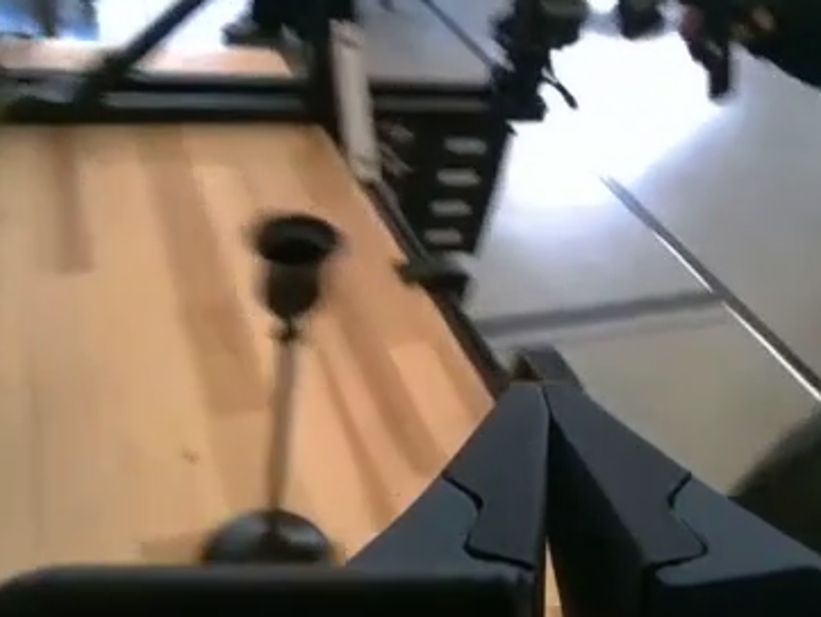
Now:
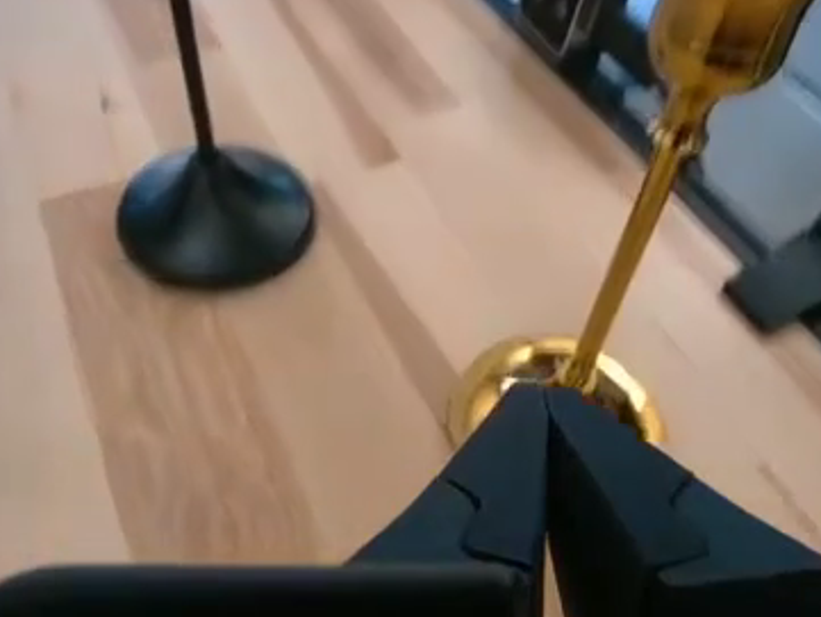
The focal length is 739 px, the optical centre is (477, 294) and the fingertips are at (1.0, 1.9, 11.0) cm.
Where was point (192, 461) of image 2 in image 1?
out of view
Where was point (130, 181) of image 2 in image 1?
[207, 534]
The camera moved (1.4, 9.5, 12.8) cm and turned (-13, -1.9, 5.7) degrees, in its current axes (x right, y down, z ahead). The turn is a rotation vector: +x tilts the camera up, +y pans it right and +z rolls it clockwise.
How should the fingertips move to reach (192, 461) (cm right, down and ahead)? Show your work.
Same point in image 1: out of view, so can't triangulate
Depth ≈ 22.9 cm
Right of the camera = (x - centre x) × depth / focal length = (192 - 477) × 22.9 / 739 = -8.8 cm
Down from the camera = (y - centre y) × depth / focal length = (461 - 294) × 22.9 / 739 = 5.2 cm
From the fingertips = (right, down, depth) - fingertips = (-8.8, 5.2, 22.9) - (1.0, 1.9, 11.0) = (-9.8, 3.3, 11.9) cm
Is that point where the fingertips would close? no
